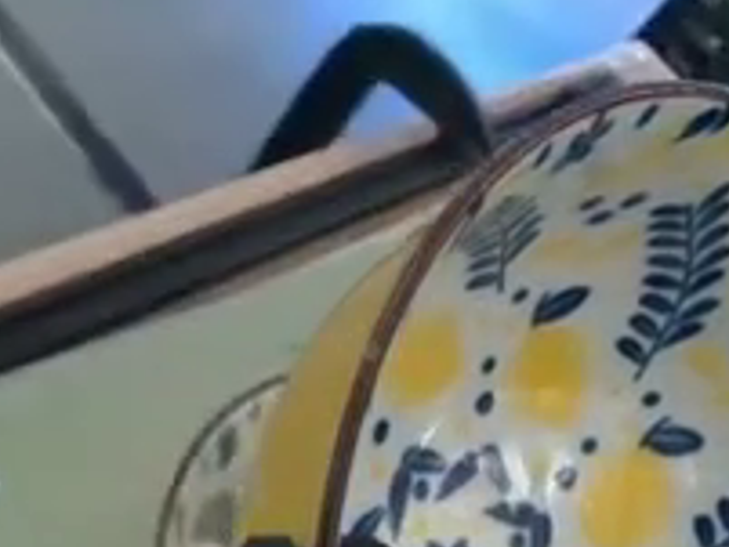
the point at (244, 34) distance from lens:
2.136 m
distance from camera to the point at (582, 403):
0.172 m
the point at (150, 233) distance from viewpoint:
0.492 m
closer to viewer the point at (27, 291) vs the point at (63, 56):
the point at (27, 291)
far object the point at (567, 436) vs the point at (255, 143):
the point at (255, 143)
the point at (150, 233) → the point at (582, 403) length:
0.344 m
